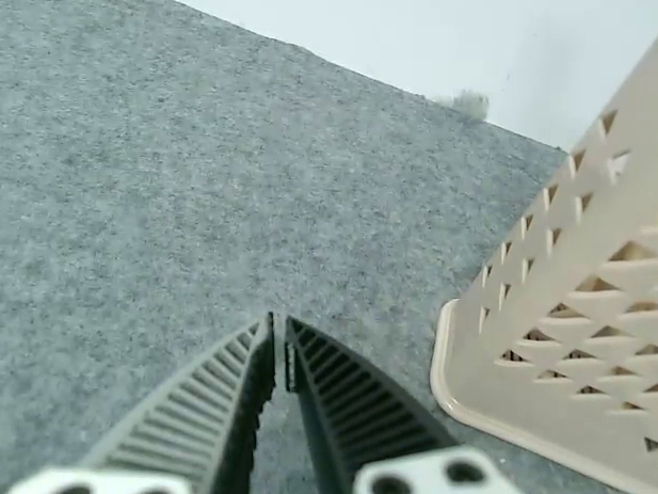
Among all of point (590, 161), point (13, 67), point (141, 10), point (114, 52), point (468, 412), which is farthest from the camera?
point (141, 10)

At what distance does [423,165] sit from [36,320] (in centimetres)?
25.5

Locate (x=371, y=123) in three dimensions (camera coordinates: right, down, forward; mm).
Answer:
(32, -93, 363)

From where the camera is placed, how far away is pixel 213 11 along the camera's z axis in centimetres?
39.8

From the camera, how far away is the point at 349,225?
0.947ft

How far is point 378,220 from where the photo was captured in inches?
11.72

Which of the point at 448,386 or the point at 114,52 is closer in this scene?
the point at 448,386

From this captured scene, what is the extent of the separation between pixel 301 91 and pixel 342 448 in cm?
32.2

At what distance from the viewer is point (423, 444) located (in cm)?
8.2

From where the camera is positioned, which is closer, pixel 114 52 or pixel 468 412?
pixel 468 412

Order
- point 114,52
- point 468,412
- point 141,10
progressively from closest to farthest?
1. point 468,412
2. point 114,52
3. point 141,10

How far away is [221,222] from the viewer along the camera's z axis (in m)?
0.265

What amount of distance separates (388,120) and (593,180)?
23.0 cm

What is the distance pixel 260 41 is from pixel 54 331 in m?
0.287

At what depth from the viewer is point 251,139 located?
0.316 metres

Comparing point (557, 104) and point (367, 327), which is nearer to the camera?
point (367, 327)

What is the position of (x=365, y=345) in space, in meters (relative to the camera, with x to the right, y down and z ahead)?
(0.018, 0.049, 0.238)

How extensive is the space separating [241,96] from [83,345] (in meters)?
0.208

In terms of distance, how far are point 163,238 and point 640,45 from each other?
347 mm

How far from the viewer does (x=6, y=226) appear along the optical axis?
23.0cm

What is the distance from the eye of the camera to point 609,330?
172 millimetres

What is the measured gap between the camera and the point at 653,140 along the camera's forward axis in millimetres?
135

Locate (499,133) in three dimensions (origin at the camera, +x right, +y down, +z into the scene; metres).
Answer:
(0.141, -0.094, 0.401)
